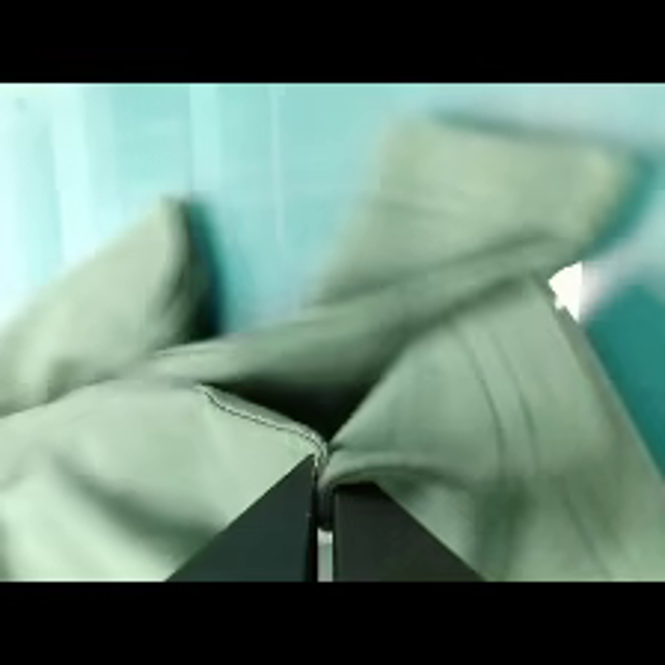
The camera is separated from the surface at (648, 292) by 17 cm.
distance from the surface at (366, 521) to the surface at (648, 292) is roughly 10 cm
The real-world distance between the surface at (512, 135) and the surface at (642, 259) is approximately 5 cm.
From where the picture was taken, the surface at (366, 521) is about 13 cm away.
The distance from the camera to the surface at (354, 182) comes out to 21 cm.
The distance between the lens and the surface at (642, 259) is 17 cm.
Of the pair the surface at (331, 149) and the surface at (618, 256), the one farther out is the surface at (331, 149).
